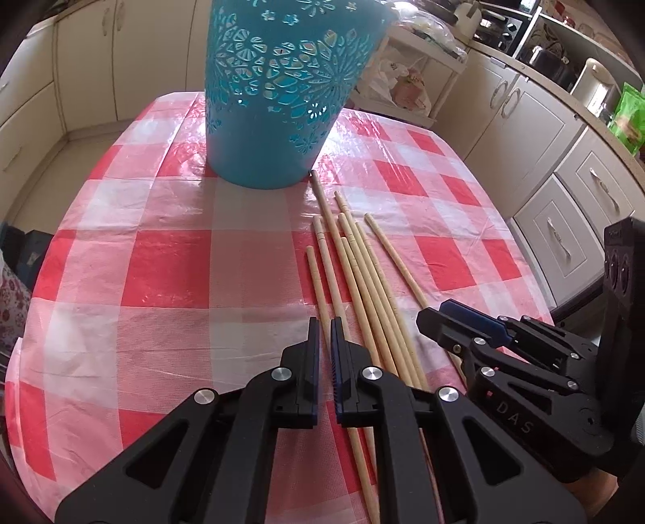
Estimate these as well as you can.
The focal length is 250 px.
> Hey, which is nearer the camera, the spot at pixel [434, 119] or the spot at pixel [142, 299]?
the spot at pixel [142, 299]
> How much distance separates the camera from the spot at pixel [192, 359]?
approximately 0.106 m
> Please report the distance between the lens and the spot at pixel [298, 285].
approximately 0.150 m
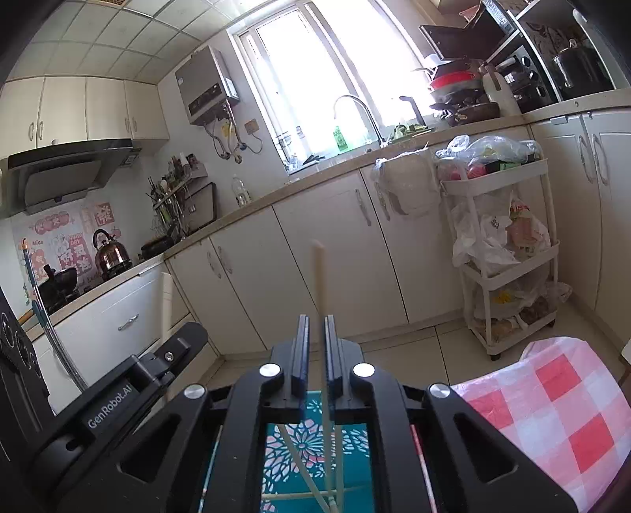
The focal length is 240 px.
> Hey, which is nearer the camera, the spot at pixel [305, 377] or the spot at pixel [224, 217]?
the spot at pixel [305, 377]
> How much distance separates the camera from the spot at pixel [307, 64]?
approximately 1.204 m
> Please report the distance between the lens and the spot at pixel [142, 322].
approximately 0.935 m
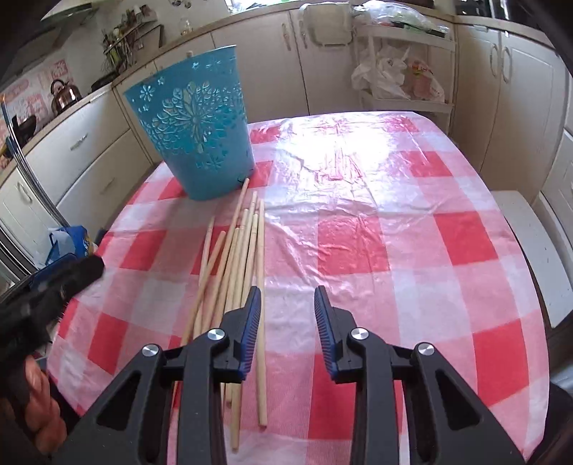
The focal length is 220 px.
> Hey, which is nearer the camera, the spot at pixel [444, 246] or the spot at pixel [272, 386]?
the spot at pixel [272, 386]
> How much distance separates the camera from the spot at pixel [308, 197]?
approximately 0.212 m
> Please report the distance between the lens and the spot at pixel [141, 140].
approximately 1.112 m
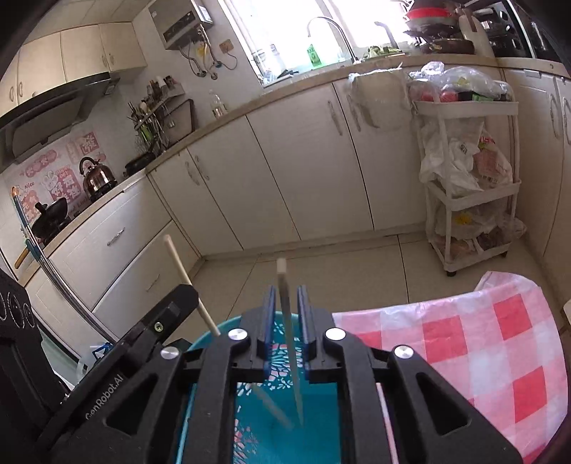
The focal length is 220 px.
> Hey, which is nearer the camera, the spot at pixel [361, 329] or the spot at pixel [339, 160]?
the spot at pixel [361, 329]
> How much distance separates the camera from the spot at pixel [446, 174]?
approximately 0.487 m
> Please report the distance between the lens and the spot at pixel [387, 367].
approximately 0.061 m
